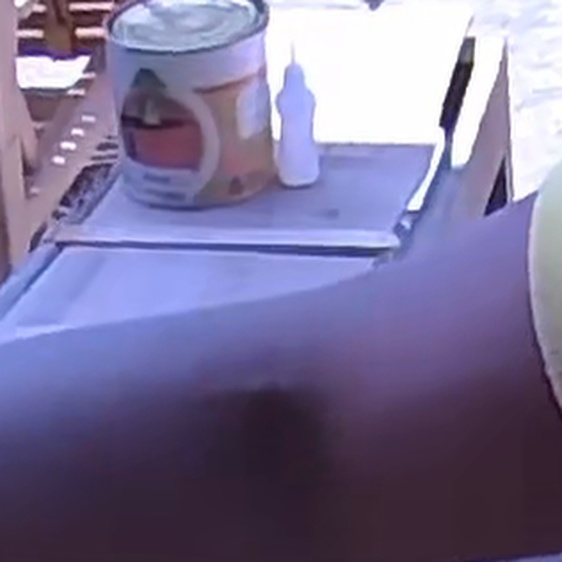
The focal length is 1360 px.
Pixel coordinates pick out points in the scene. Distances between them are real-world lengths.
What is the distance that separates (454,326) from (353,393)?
2.6 cm

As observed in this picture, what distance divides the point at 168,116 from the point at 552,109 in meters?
1.17

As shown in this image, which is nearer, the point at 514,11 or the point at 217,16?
the point at 217,16

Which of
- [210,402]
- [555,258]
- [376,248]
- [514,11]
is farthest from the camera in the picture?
[514,11]

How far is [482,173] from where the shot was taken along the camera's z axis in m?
1.03

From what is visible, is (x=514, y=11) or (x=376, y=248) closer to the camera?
(x=376, y=248)

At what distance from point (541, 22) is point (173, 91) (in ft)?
4.76

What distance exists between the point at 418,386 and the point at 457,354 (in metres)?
0.01

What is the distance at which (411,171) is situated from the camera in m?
0.87

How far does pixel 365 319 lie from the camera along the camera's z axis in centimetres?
31.0

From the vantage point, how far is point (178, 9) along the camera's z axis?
85.0cm

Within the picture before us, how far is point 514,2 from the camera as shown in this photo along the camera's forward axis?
2.23m

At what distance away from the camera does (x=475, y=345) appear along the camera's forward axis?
297mm

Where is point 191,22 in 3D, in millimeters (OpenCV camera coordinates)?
(-55, -156, 839)

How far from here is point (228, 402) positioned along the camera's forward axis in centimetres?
30.4

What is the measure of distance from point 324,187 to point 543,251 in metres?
0.59

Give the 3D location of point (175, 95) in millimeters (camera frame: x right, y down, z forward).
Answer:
(-63, -109, 810)

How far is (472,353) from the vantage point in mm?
297

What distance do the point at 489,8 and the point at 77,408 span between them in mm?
2031

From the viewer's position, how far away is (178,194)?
0.84m

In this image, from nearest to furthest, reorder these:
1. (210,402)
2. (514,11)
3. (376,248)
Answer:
1. (210,402)
2. (376,248)
3. (514,11)

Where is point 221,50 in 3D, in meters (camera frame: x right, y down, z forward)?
(-0.036, -0.134, 0.812)
